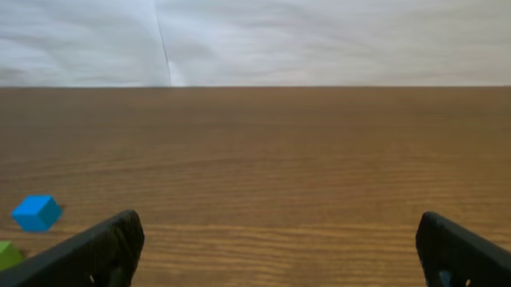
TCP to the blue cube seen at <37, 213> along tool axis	5.7 inches
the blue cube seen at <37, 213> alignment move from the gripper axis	left 10.0 inches, down 5.3 inches
